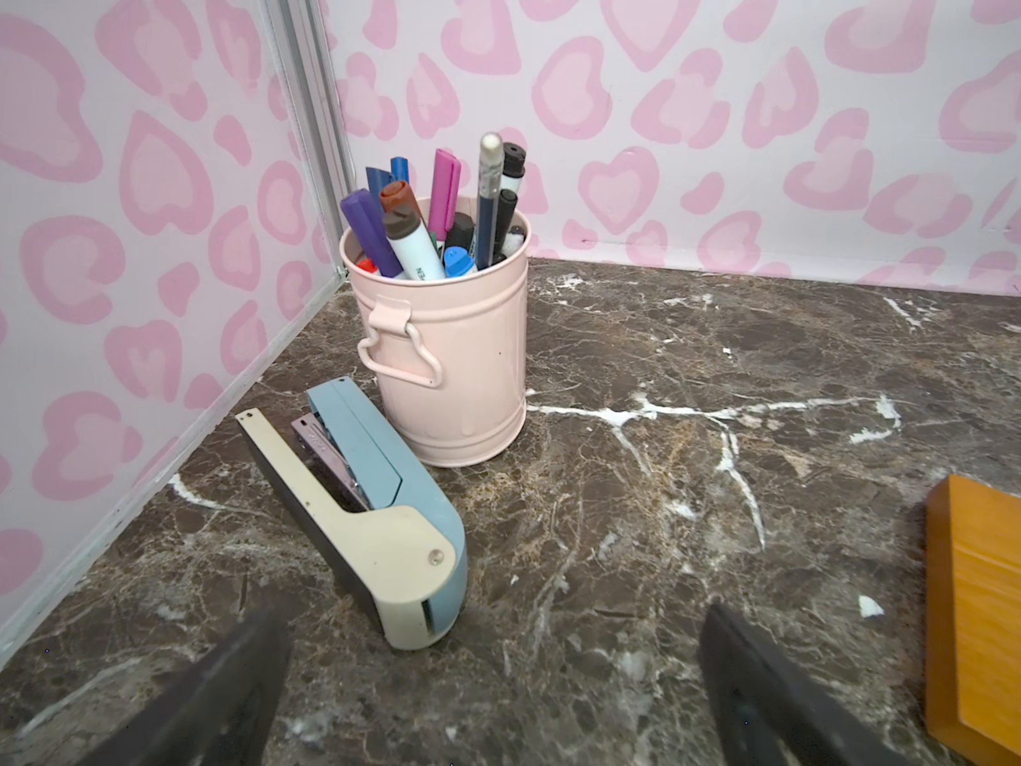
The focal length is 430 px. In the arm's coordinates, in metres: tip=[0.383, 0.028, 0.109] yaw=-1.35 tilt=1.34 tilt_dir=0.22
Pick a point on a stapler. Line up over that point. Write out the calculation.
Stapler: pixel (370, 518)
Going straight down, the gripper lands at: (492, 753)
Gap right in the image ~ -0.051 m
Gap up in the image ~ 0.068 m
Image right, in the arm's axes = (cos(yaw), sin(yaw)) = (cos(-1.35), sin(-1.35)) = (0.219, -0.976)
Image up, in the arm's axes = (-sin(yaw), cos(yaw)) = (0.976, 0.219)
Move = gap right * image right + gap up * image up = -0.051 * (0.219, -0.976) + 0.068 * (0.976, 0.219) = (0.055, 0.065) m
Goal = tip + move = (0.383, 0.028) + (0.055, 0.065) = (0.438, 0.093) m
Length of the move = sqrt(0.055**2 + 0.065**2) = 0.085 m
Already lined up (within 0.02 m)? 0.085 >= 0.02, so no
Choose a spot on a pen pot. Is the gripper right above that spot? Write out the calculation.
Pen pot: pixel (450, 358)
Going straight down, the gripper lands at: (492, 753)
Gap right in the image ~ -0.017 m
Gap up in the image ~ 0.123 m
Image right, in the arm's axes = (cos(yaw), sin(yaw)) = (cos(-1.35), sin(-1.35)) = (0.219, -0.976)
Image up, in the arm's axes = (-sin(yaw), cos(yaw)) = (0.976, 0.219)
Move = gap right * image right + gap up * image up = -0.017 * (0.219, -0.976) + 0.123 * (0.976, 0.219) = (0.116, 0.044) m
Goal = tip + move = (0.383, 0.028) + (0.116, 0.044) = (0.499, 0.072) m
Length of the move = sqrt(0.116**2 + 0.044**2) = 0.124 m
Lined up (within 0.02 m)? 0.124 >= 0.02, so no
